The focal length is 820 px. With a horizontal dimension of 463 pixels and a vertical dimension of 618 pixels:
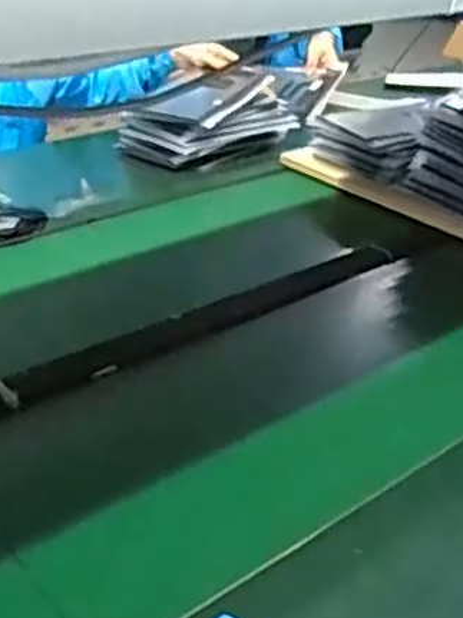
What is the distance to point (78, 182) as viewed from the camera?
1767mm

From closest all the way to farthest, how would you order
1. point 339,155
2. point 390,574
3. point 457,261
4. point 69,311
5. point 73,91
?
point 390,574 → point 69,311 → point 457,261 → point 339,155 → point 73,91

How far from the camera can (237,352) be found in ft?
3.317

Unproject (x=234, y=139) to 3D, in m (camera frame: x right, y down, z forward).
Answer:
(0.005, -0.302, 1.451)

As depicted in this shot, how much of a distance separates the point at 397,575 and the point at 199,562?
0.166 m

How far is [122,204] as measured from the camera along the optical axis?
1256 millimetres

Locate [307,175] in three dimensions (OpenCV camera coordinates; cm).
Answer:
(13.5, -23.8, 145.4)

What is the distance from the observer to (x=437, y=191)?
50.58 inches

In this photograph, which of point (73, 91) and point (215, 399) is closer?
point (215, 399)

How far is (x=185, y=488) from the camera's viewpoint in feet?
2.416

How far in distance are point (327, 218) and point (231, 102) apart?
0.310m

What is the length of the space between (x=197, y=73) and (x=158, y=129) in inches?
11.50

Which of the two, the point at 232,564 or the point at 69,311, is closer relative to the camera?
the point at 232,564

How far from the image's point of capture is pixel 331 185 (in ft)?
4.632

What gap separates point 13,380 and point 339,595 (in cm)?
40.2

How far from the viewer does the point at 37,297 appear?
97.5 cm

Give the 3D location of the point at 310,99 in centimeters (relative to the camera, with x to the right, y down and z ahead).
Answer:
(17.2, -45.6, 176.9)

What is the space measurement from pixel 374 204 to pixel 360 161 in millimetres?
78

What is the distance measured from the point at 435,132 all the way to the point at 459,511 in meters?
0.721

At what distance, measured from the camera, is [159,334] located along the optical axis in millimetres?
925

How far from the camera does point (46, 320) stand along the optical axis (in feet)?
3.176

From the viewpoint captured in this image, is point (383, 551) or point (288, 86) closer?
point (383, 551)

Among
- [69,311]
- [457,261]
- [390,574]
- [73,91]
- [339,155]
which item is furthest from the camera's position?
[73,91]
